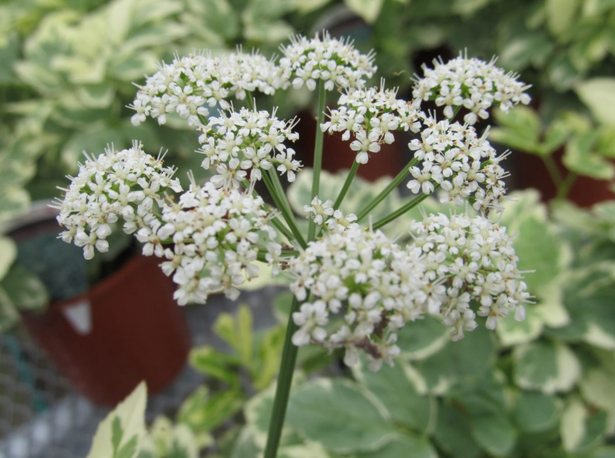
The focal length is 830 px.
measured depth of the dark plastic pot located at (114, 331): 525 mm.
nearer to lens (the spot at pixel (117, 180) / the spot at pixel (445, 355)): The spot at pixel (117, 180).
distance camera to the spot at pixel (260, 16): 590 mm.
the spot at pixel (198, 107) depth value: 299 mm.
